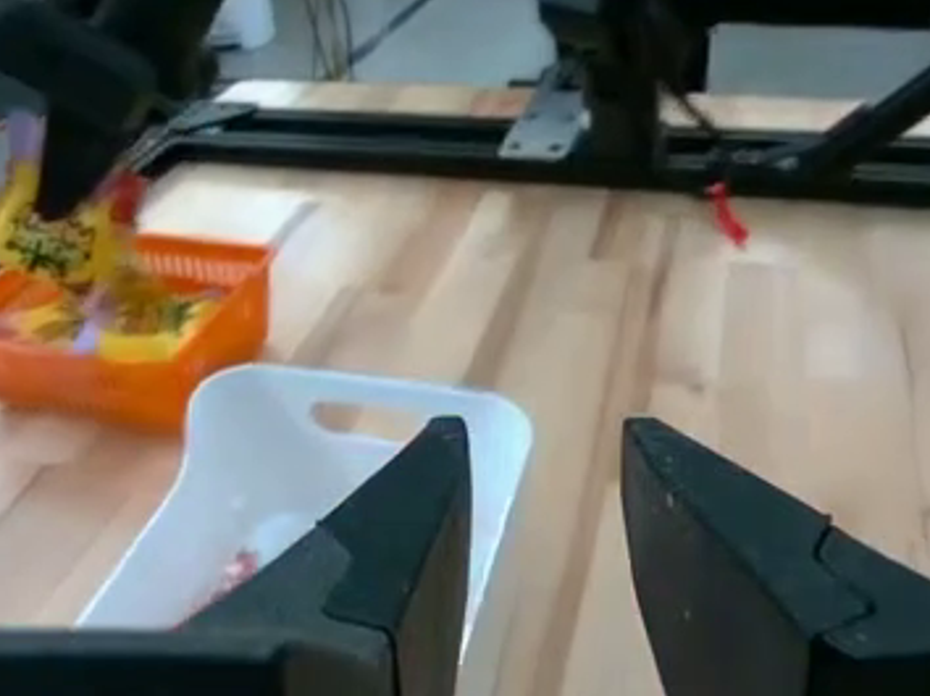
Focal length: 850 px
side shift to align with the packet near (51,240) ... 22.1 cm left
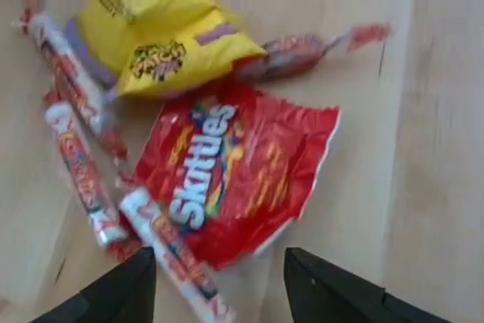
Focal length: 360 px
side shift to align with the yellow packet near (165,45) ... 2.0 cm left
